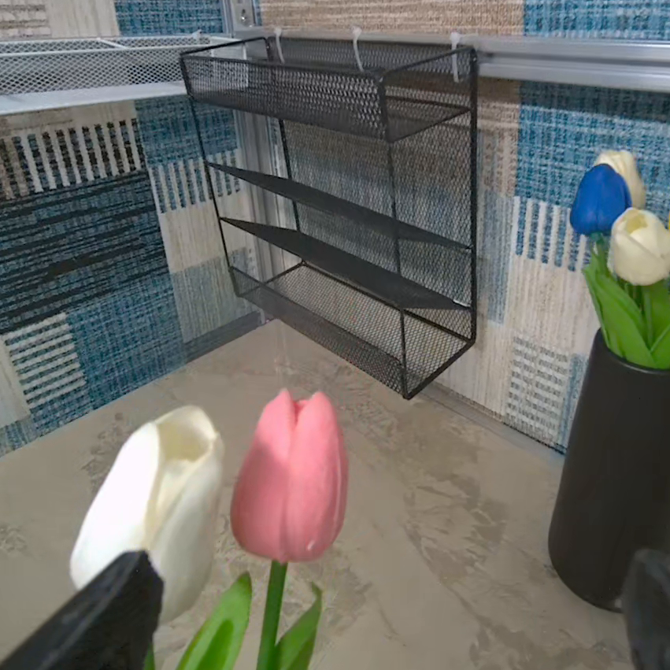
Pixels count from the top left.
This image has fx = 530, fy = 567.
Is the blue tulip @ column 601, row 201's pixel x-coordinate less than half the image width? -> No
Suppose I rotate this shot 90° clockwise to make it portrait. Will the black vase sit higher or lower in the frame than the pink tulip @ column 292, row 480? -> Lower
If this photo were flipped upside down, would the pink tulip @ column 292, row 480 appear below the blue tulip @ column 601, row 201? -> No
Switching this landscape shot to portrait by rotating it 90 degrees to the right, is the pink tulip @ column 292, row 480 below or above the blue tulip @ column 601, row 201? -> Above
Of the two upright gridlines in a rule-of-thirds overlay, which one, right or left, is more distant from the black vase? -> Left
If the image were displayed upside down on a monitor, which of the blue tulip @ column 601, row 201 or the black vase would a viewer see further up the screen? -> The black vase
